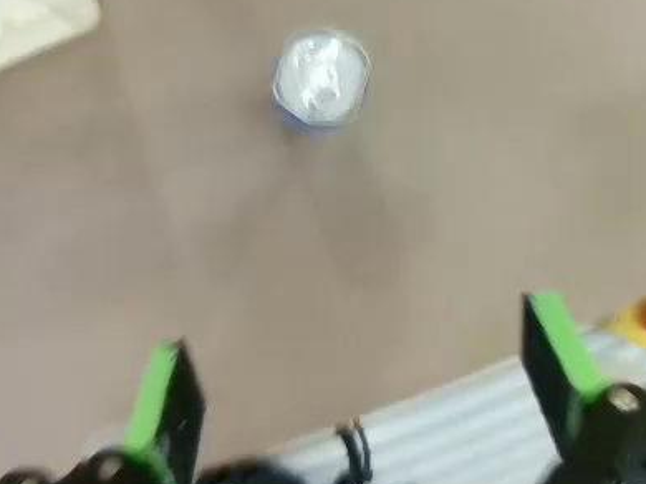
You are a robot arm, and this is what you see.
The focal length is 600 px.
Q1. To grasp the can at (323, 63), what opening width is needed?
A1. approximately 4.9 cm

